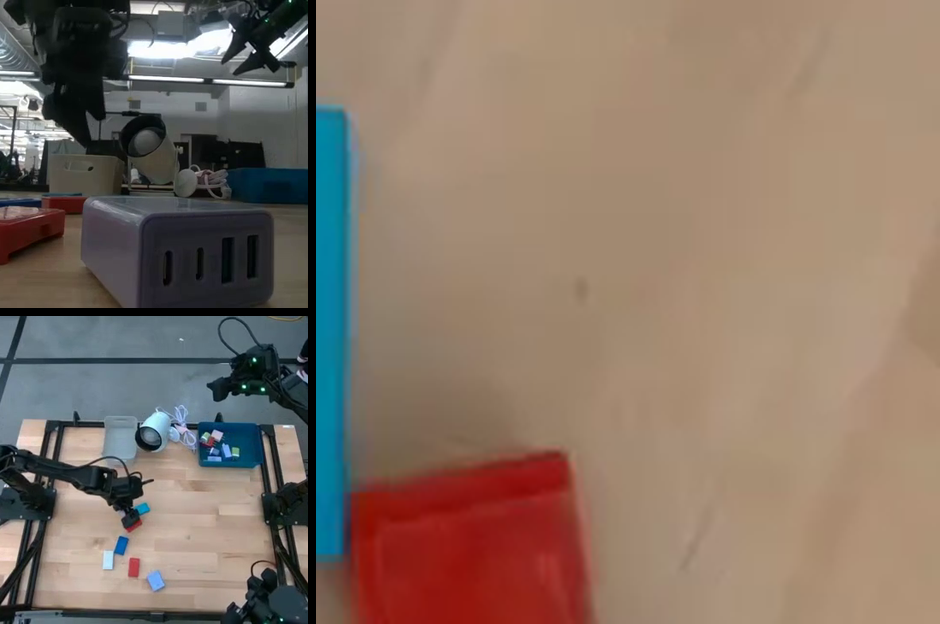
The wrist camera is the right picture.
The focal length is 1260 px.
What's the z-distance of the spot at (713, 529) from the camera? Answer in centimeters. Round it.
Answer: The camera is 22cm from the spot at (713, 529).
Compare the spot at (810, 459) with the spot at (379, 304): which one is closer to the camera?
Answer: The spot at (379, 304) is the nearer one.
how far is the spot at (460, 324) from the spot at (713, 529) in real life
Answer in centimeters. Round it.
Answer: 6cm or so.
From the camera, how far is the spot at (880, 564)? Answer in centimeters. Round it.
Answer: Roughly 23cm.
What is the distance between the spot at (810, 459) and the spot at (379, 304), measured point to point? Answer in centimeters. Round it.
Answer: approx 8cm
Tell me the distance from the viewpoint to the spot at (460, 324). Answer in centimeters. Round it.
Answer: Roughly 20cm.
